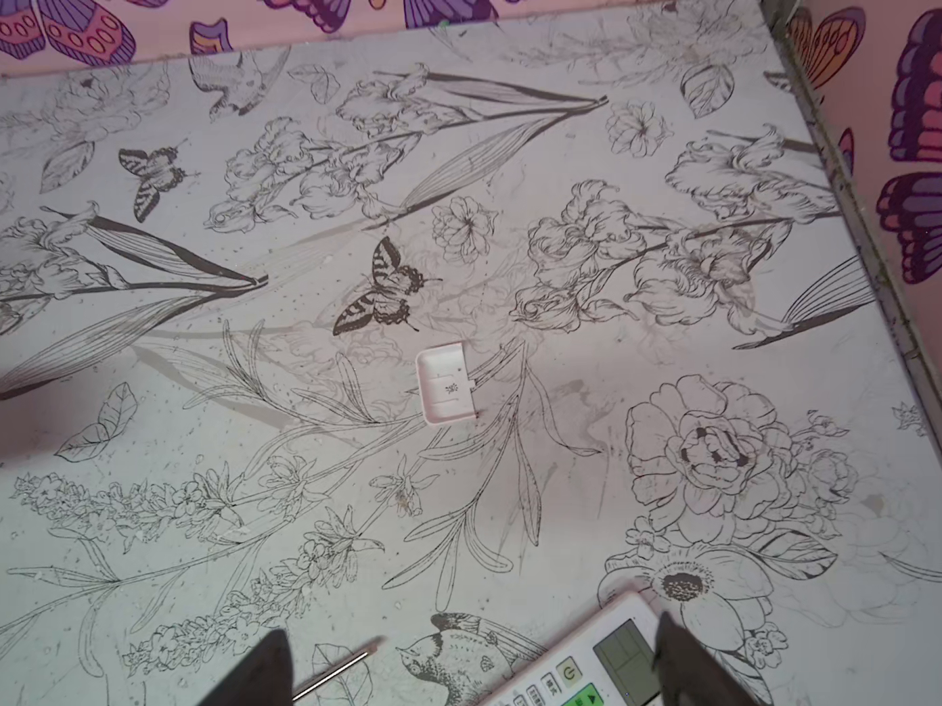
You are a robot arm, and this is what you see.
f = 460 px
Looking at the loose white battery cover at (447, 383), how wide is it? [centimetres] The loose white battery cover at (447, 383) measures 3.6 cm across.
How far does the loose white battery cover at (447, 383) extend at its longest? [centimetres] Along its longest axis, the loose white battery cover at (447, 383) measures 5.4 cm.
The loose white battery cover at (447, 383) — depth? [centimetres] Along the camera's viewing axis, the loose white battery cover at (447, 383) is 32.6 cm out.
